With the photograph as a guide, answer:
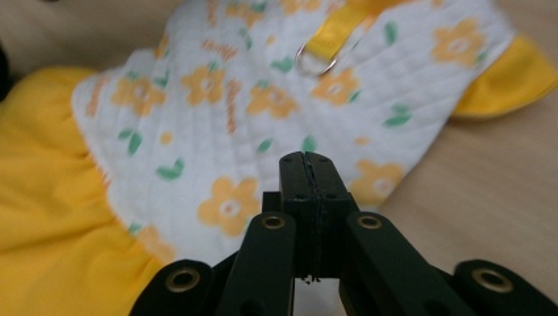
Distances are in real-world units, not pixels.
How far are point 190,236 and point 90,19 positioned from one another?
0.751 feet

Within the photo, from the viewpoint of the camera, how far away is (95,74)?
20.3 cm

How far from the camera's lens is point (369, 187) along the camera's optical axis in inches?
5.72

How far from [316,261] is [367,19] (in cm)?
17.0

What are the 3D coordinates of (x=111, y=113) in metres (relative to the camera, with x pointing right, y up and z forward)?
(-0.103, 0.027, 0.175)

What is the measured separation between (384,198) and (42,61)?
26.8 cm

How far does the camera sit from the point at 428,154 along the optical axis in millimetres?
153

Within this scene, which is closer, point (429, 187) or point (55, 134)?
point (429, 187)

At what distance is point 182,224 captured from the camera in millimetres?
142

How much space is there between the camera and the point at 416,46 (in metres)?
0.167

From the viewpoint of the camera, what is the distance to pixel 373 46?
0.584 ft

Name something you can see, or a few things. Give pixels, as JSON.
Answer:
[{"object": "small metal ring", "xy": [315, 61]}]

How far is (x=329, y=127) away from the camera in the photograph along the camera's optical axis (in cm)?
16.7

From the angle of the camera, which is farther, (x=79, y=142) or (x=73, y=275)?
(x=79, y=142)

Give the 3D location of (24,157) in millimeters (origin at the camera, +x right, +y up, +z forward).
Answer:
(-148, 0, 165)

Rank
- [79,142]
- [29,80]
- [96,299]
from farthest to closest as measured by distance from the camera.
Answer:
[29,80], [79,142], [96,299]

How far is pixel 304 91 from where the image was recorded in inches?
7.21

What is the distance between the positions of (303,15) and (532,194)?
170 millimetres
